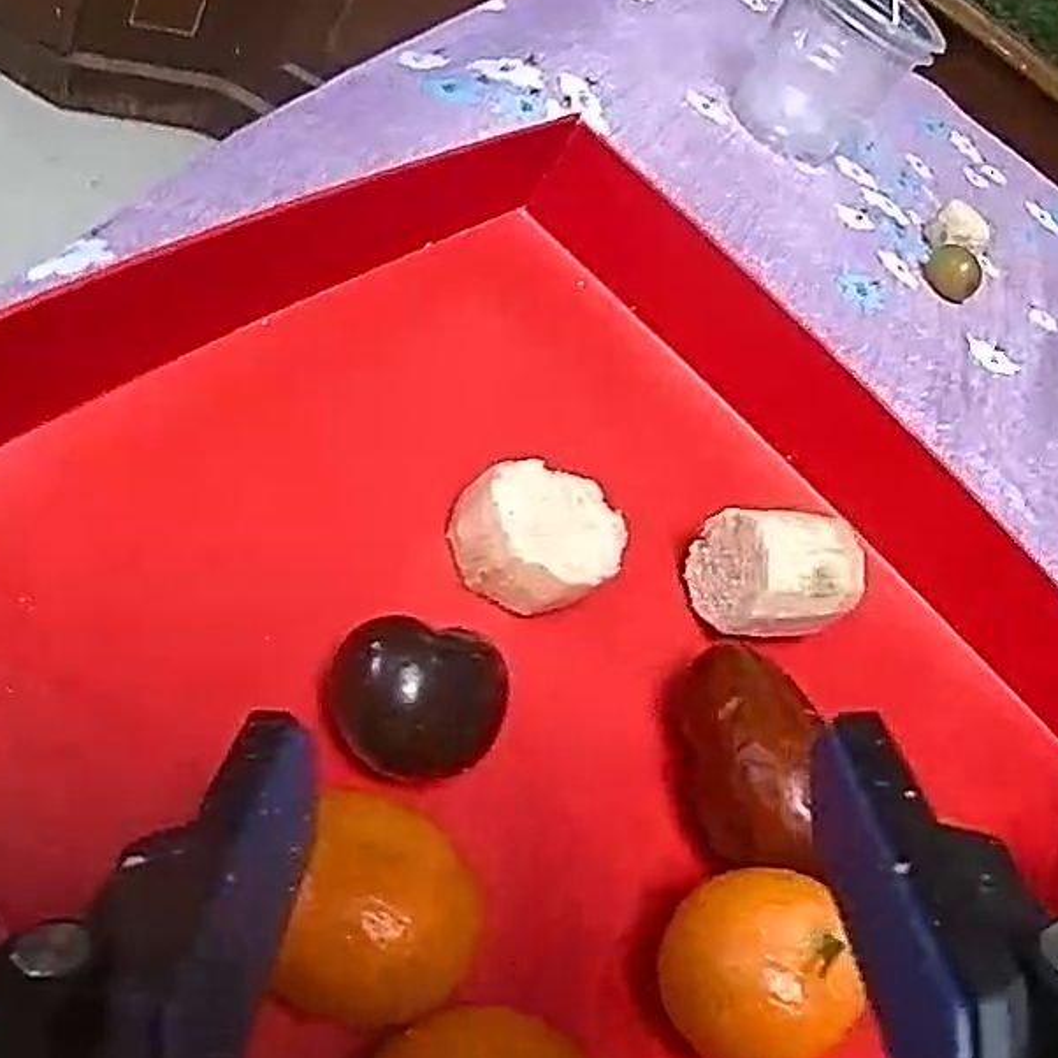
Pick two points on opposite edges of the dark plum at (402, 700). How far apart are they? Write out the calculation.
True span ≈ 2.9 cm
Edges: (323, 681), (502, 725)
Span in pixels = √((502 - 323)² + (725 - 681)²) = 184 px
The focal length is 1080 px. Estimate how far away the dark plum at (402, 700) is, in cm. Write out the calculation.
Distance = focal length · true span / span in pixels = 1080 · 2.9 / 184 = 17.0 cm
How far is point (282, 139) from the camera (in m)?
0.30
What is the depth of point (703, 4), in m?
0.55
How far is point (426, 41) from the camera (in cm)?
39.2
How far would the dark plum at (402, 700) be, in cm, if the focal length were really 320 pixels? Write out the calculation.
Distance = focal length · true span / span in pixels = 320 · 2.9 / 184 = 5.0 cm
